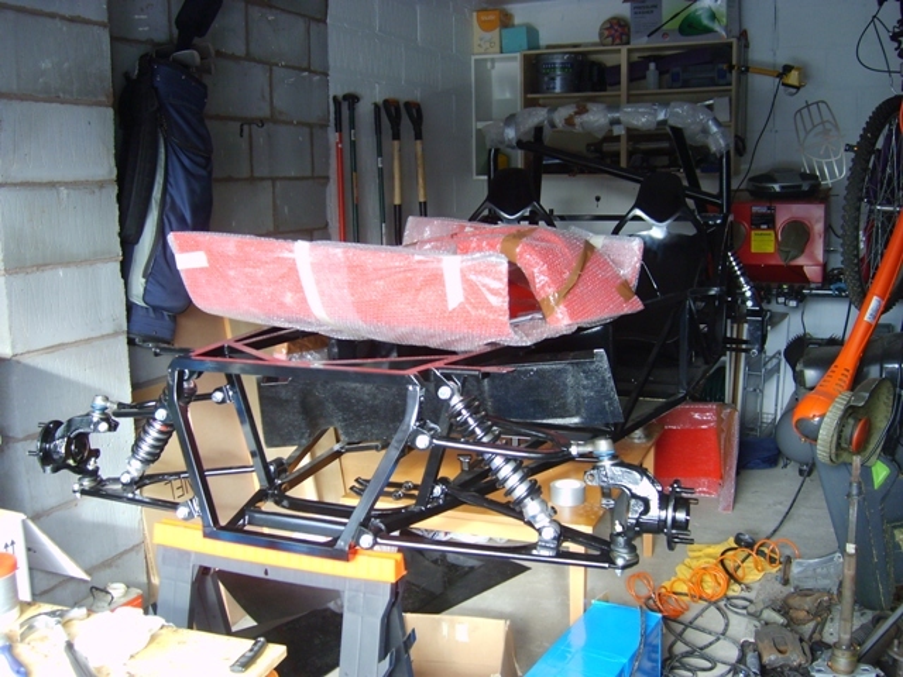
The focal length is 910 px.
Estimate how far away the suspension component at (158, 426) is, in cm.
205.8
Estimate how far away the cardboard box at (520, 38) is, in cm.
545.2
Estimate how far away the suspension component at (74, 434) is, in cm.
221.9
